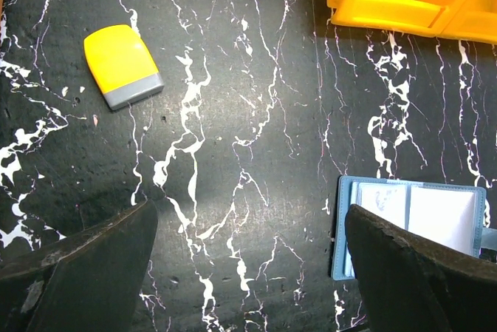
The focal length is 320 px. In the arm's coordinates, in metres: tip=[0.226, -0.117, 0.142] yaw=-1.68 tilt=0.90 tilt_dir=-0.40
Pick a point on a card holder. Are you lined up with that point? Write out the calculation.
Card holder: at (403, 200)
Where the gripper would land if lowered straight down: (198, 186)
Offset right in the image: about 0.209 m
Offset up in the image: about -0.020 m
Image right, in the arm's axes = (cos(yaw), sin(yaw)) = (cos(-1.68), sin(-1.68)) = (-0.109, -0.994)
Image up, in the arm's axes = (-sin(yaw), cos(yaw)) = (0.994, -0.109)
Move = offset right * image right + offset up * image up = 0.209 * (-0.109, -0.994) + (-0.020) * (0.994, -0.109) = (-0.043, -0.206) m
Target = tip + move = (0.226, -0.117) + (-0.043, -0.206) = (0.183, -0.323) m
Distance to move = sqrt((-0.043)^2 + (-0.206)^2) = 0.210 m
Lined up (within 0.02 m)? 0.210 >= 0.02, so no
